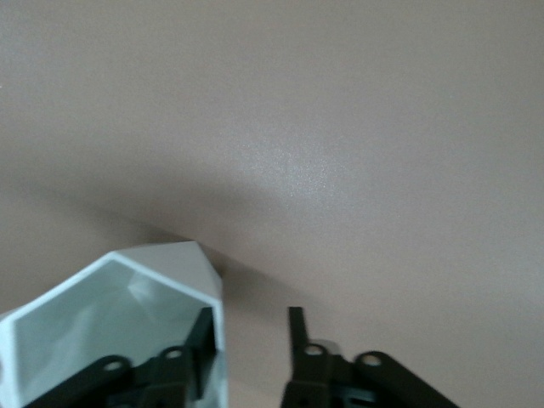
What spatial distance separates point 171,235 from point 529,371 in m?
0.269

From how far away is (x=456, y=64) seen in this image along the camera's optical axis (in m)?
0.212

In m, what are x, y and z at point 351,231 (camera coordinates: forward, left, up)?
(0.216, -0.051, -0.017)

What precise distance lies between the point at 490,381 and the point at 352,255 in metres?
0.139

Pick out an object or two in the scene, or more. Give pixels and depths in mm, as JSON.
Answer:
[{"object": "cup", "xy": [111, 314], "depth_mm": 185}]

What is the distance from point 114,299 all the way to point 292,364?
0.387 feet

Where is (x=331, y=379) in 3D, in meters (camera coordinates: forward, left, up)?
(0.104, -0.018, -0.055)

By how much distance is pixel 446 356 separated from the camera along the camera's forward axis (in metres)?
0.229

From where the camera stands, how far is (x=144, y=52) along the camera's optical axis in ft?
0.648

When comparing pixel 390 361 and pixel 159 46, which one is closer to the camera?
pixel 390 361

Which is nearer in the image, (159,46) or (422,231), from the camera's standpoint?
(159,46)

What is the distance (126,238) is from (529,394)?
30.1 cm

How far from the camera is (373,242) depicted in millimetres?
218

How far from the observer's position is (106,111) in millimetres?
199

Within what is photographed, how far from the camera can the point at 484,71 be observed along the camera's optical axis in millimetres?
214

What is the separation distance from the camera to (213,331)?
0.151m

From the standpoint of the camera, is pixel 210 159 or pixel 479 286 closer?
pixel 210 159

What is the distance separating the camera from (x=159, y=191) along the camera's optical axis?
20.5cm
